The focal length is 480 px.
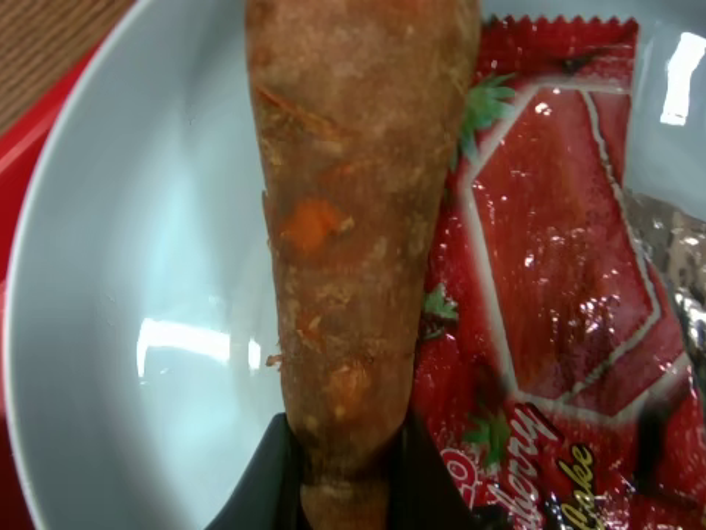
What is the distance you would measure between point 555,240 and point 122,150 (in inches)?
3.29

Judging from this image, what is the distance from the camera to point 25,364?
0.08 metres

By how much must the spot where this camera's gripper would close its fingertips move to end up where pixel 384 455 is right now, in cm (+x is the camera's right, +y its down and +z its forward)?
(0.7, -0.3, -1.6)

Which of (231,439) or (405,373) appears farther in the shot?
(231,439)

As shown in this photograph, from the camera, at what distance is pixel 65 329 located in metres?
0.09

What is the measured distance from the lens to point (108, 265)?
3.73 inches

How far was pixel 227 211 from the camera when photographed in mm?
101

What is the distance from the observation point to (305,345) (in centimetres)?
7.5

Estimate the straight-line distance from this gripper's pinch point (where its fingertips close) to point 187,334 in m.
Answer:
0.04

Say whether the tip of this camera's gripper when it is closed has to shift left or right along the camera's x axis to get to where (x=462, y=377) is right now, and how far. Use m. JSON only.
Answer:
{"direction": "right", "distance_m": 0.023}

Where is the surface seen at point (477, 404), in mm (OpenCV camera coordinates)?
(25, 27, 94)

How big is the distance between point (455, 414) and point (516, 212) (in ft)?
0.14

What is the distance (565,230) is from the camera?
0.09 m

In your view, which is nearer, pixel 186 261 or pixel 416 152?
pixel 416 152

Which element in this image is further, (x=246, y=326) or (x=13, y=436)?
(x=246, y=326)

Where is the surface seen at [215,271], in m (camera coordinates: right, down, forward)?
(-0.030, 0.001, 0.102)

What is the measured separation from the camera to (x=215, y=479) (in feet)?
0.35

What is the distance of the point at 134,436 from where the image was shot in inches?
3.96

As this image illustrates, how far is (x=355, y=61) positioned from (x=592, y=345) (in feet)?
0.22

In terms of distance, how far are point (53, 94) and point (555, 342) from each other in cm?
10.4

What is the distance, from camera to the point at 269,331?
103 millimetres

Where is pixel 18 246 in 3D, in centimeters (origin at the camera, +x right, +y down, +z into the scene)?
(-5.8, -0.3, 8.1)

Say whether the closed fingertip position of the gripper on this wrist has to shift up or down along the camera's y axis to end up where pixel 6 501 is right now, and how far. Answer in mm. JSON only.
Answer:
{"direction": "down", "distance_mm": 22}

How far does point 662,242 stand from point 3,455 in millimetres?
153

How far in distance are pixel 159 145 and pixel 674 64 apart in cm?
10.3
